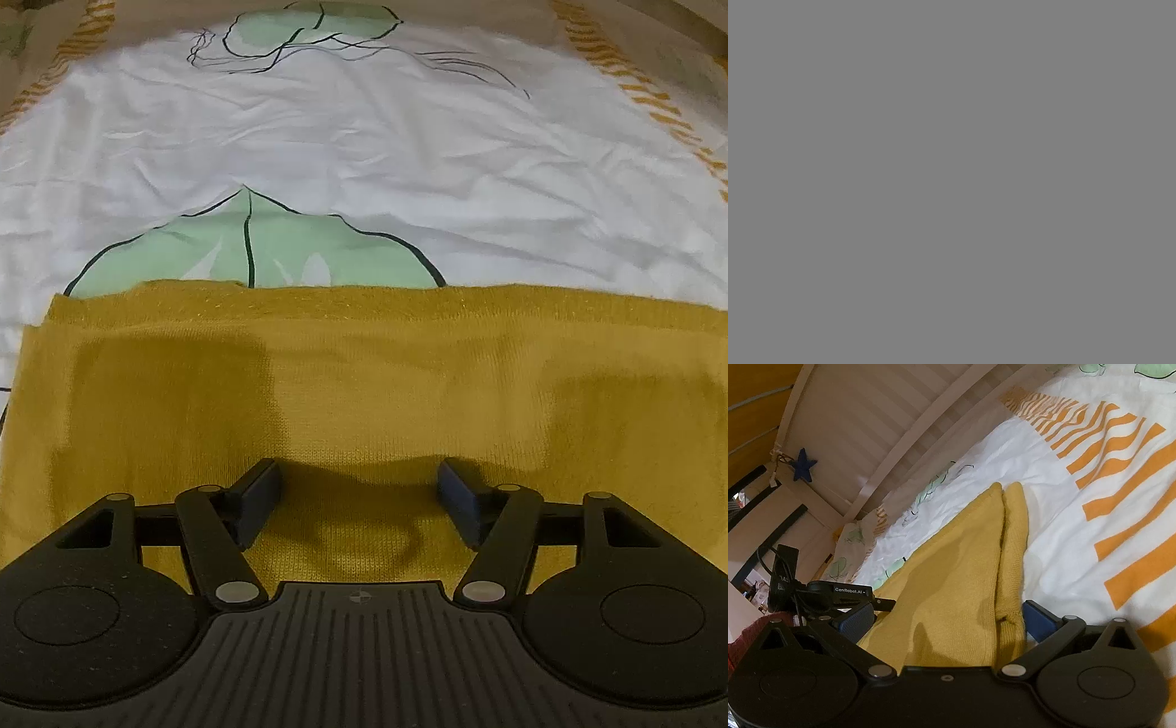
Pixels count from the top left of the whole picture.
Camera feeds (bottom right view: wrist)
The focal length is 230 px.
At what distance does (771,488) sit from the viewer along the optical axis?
3.534 feet

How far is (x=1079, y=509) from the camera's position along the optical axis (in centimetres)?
13.3

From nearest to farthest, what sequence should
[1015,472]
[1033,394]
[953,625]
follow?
[953,625], [1015,472], [1033,394]

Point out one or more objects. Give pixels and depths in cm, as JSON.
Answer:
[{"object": "white slatted rail", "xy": [900, 422], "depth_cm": 94.8}, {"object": "blue star", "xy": [804, 470], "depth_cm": 116.8}]

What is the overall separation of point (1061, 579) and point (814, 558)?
1.355 m

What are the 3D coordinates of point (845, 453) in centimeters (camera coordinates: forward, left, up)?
(110.3, 59.4, 52.4)

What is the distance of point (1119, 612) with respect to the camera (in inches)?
2.93

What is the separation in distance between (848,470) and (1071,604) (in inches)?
52.88

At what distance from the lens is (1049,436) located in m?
0.241

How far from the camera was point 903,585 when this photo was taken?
0.953 ft

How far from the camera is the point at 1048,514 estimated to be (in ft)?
0.537

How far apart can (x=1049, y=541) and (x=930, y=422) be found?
3.043ft

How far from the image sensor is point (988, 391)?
2.531ft

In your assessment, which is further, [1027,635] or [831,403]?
[831,403]

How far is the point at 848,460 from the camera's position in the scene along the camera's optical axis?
112.8cm

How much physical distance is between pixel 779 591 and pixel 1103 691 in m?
0.274

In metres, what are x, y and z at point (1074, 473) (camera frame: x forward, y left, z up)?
(0.167, -0.105, 0.063)

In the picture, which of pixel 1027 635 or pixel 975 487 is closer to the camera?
pixel 1027 635
